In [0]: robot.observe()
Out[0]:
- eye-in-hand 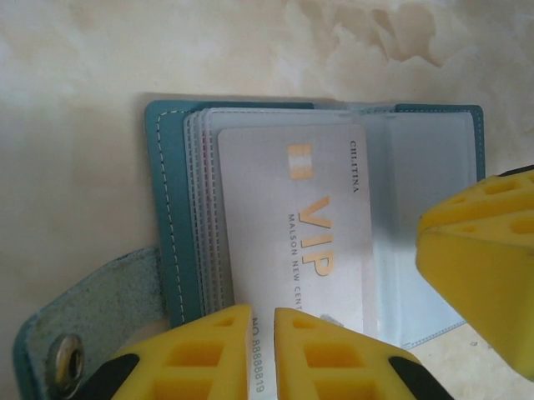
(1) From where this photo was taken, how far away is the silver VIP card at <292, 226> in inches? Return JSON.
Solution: {"answer_in": 4.2}
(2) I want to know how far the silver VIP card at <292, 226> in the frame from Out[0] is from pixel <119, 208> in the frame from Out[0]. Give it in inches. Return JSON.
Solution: {"answer_in": 2.1}
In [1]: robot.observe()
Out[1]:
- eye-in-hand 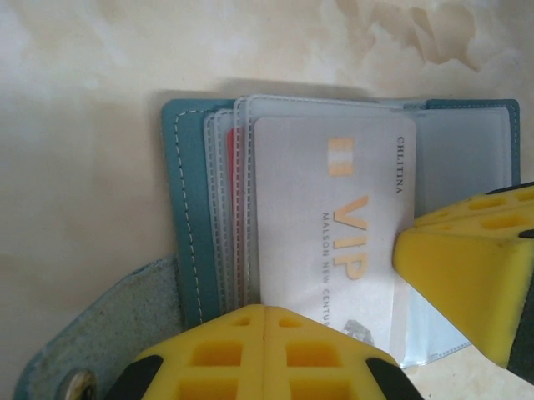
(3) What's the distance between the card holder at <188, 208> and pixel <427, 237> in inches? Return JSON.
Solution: {"answer_in": 2.7}
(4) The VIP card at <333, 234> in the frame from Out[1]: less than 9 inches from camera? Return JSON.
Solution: {"answer": true}
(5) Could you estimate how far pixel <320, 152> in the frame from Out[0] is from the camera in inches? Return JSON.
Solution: {"answer_in": 4.3}
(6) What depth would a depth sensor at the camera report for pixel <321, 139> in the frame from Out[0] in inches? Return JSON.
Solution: {"answer_in": 4.3}
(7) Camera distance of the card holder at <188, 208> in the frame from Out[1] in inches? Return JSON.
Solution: {"answer_in": 3.3}
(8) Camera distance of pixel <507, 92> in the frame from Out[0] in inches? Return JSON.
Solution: {"answer_in": 7.1}
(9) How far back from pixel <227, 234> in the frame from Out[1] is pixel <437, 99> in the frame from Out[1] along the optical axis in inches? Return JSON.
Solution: {"answer_in": 1.8}
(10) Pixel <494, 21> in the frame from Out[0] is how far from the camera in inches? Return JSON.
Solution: {"answer_in": 6.8}
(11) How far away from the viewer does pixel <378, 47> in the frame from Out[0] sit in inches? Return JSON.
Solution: {"answer_in": 5.3}
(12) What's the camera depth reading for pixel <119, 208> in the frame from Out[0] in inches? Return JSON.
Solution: {"answer_in": 3.6}
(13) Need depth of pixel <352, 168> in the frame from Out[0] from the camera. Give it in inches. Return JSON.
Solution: {"answer_in": 4.6}
